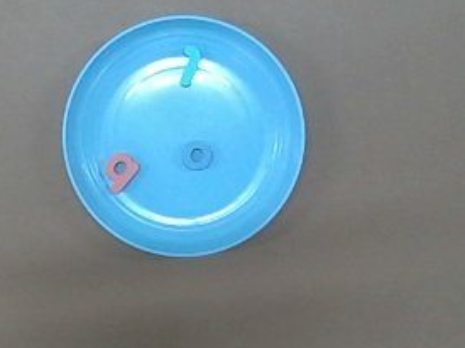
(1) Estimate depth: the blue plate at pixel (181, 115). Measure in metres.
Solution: about 0.552 m
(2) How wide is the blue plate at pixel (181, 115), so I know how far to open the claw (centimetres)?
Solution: about 19.8 cm
